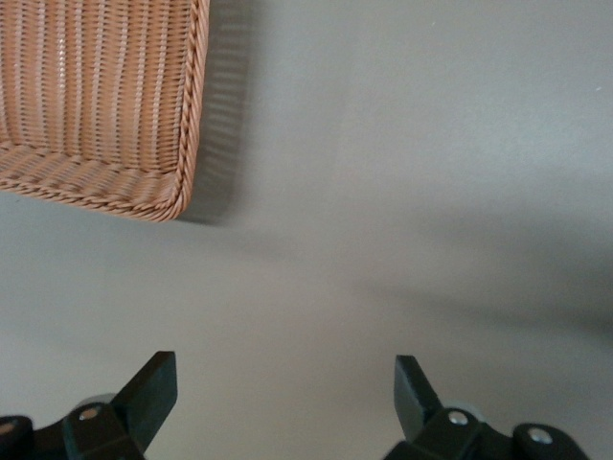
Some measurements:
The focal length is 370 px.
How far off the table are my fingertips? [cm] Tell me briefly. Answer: The drop is 22.9cm.
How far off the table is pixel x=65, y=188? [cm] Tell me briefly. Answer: Its height is 5.6cm.
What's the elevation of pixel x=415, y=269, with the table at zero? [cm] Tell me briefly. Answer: It's 0.0cm up.
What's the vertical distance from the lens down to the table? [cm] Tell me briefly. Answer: It's 37.3cm up.
